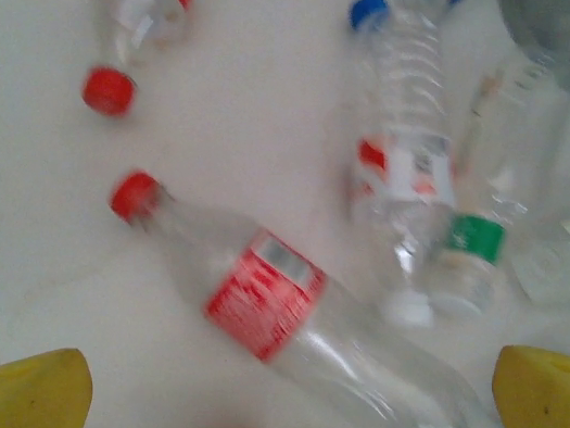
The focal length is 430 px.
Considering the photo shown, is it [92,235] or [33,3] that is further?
[33,3]

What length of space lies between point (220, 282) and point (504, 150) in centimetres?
21.3

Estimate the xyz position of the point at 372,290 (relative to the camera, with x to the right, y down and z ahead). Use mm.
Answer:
(56, 49, 275)

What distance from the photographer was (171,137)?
0.304 m

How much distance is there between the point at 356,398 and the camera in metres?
0.232

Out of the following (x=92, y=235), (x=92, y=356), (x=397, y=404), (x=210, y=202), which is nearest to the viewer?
(x=397, y=404)

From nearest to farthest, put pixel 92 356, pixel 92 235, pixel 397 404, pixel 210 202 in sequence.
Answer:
1. pixel 397 404
2. pixel 92 356
3. pixel 92 235
4. pixel 210 202

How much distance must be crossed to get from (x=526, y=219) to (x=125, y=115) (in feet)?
0.944

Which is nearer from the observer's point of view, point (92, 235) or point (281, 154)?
point (92, 235)

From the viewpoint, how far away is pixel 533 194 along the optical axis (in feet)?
0.946

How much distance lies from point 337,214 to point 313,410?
0.132 m

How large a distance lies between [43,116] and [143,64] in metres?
0.079

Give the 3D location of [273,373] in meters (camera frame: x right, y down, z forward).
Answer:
(-0.008, 0.100, 0.270)

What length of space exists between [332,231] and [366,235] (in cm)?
3.7

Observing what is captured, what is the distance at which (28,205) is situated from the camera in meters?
0.271

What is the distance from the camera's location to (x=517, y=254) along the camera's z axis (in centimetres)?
31.2

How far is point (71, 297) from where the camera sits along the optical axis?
10.24 inches

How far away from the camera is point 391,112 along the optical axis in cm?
27.8

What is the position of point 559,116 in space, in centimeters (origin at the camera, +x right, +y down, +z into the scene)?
(20.5, -7.3, 31.6)

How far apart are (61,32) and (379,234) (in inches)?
10.76

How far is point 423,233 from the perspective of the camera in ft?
0.858

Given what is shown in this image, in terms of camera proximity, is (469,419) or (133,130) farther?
(133,130)

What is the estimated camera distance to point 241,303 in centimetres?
22.3
